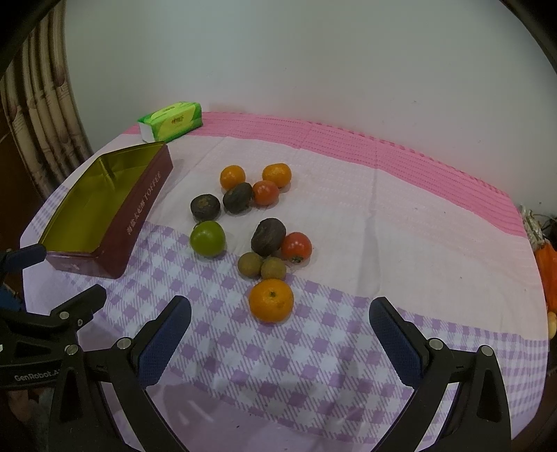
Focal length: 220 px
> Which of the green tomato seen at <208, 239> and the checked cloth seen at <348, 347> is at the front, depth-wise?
The checked cloth is closest.
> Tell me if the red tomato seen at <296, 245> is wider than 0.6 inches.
Yes
